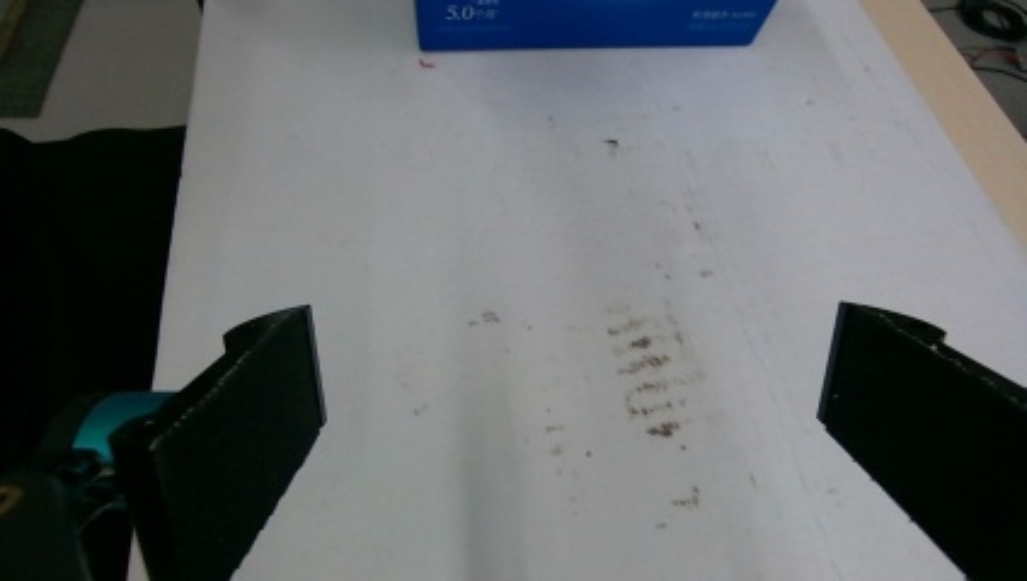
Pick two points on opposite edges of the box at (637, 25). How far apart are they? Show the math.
Actual size ≈ 24.1 cm
Edge pixels: (417, 25), (759, 25)
Size in pixels = 759 - 417 = 342 px
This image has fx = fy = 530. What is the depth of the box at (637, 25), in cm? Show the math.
Distance = focal length · actual size / size in pixels = 530 · 24.1 / 342 = 37.3 cm
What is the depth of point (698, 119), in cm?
35.4
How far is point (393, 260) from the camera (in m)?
0.29
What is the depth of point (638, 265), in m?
0.30
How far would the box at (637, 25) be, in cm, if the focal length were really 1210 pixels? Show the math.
Distance = focal length · actual size / size in pixels = 1210 · 24.1 / 342 = 85.3 cm
